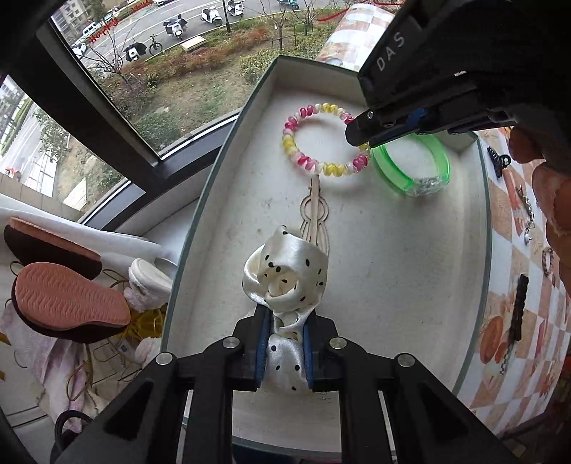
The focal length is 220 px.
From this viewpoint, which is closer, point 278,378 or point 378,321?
point 278,378

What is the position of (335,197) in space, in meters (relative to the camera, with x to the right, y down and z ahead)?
(0.035, -0.034, 0.154)

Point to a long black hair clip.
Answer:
(518,311)

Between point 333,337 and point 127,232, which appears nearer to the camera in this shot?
point 333,337

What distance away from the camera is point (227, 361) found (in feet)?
0.220

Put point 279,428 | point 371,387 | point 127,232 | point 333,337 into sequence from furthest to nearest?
point 127,232
point 279,428
point 333,337
point 371,387

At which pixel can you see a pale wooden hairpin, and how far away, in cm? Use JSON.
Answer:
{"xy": [314, 214], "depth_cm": 15.1}

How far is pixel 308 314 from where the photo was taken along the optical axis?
0.320ft

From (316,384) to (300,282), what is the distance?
4.3cm

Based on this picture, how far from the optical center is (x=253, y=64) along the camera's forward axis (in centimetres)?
138.9

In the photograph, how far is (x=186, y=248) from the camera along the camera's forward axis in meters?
0.117

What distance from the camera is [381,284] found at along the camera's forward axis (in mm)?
145

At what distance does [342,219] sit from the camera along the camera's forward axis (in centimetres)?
15.2

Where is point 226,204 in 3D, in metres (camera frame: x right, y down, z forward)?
(-0.043, -0.028, 0.149)

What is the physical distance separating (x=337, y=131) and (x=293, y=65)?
75mm

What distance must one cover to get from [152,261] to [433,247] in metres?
0.741

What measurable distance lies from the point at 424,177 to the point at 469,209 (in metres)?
0.064

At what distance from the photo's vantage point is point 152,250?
62.6 centimetres

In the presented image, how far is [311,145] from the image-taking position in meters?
0.161
